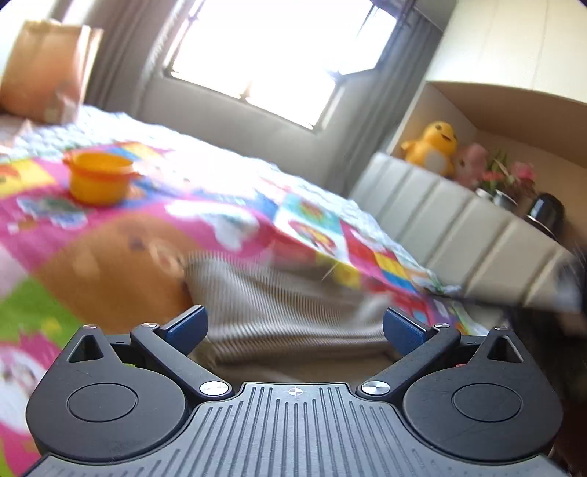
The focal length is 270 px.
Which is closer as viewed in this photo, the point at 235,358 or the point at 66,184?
the point at 235,358

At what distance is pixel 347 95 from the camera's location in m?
2.256

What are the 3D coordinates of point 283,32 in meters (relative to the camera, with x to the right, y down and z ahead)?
(-0.150, -1.936, 1.953)

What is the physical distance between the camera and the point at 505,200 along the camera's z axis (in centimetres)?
94.4

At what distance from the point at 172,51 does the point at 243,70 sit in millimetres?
651

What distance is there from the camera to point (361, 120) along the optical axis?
2352mm

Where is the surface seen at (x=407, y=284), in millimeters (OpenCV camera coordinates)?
(282, 98, 689)

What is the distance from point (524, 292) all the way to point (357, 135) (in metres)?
2.151

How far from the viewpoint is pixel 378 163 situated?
1.537 metres

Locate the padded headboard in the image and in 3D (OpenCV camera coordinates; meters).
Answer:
[459, 224], at (0.582, -0.083, 0.899)

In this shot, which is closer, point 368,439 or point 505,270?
point 368,439

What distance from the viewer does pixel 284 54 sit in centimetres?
204.7

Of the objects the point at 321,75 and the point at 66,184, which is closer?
the point at 66,184

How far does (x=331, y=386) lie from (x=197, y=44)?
262.9 cm

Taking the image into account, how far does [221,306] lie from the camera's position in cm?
24.8

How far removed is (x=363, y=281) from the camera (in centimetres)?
53.6

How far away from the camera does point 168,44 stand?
160.7 centimetres

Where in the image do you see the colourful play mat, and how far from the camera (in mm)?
(110, 257), 246 mm

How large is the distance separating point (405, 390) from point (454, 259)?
0.954 metres
